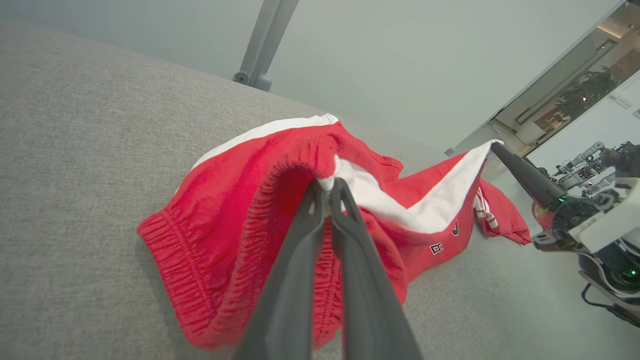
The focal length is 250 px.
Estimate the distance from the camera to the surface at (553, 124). 130.3 inches
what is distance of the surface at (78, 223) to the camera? 5.1 inches
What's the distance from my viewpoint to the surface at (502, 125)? 150.2 inches
